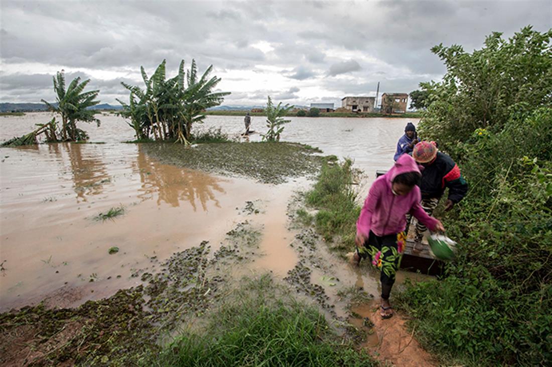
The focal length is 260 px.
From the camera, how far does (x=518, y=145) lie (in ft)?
11.3

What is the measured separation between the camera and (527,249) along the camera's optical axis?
91.4 inches

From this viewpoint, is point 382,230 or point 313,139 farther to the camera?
point 313,139

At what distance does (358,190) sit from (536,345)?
5752 mm

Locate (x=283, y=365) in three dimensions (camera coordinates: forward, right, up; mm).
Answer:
(2080, 63, -1476)

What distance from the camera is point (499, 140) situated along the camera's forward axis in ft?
11.8

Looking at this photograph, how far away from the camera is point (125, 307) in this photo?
2867 mm

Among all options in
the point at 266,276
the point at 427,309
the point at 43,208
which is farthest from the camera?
the point at 43,208

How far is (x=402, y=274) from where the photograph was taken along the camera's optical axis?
3.51 metres

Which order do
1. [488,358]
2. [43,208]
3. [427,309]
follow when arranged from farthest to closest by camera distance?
[43,208] > [427,309] > [488,358]

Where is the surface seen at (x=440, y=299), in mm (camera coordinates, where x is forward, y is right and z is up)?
(2602, 1665, -1180)

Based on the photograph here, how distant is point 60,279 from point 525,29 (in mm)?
8890

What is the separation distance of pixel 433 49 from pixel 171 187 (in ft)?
24.9

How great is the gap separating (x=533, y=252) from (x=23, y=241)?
674 centimetres

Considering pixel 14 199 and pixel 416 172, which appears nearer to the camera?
pixel 416 172

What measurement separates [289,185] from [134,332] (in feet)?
18.8

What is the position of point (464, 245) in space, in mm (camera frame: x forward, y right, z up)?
(2850, 2097, -685)

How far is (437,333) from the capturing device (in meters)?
2.35

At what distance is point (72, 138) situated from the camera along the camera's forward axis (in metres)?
16.5

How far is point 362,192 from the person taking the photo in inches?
293

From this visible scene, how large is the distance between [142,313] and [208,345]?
104cm

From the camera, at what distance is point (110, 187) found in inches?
282

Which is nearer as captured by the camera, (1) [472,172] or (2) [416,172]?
(2) [416,172]
